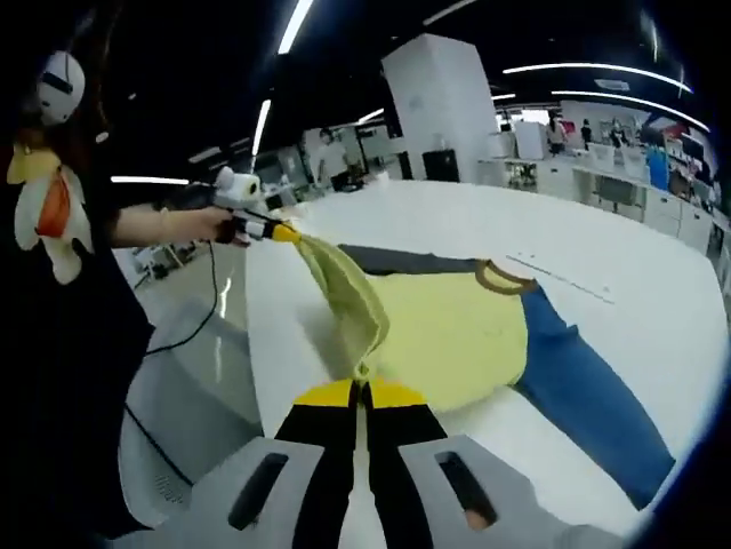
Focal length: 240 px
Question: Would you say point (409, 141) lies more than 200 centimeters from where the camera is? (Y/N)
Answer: Y

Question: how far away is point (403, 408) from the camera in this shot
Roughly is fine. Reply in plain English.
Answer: In this image, the depth of point (403, 408) is roughly 8 centimeters.

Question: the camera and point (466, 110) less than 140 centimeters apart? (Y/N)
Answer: N

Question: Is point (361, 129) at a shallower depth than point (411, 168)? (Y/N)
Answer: N

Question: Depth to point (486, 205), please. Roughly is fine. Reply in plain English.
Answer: Looking through the camera, point (486, 205) is about 81 centimeters away.

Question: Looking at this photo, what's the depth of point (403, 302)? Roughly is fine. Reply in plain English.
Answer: From where the picture was taken, point (403, 302) is about 44 centimeters away.

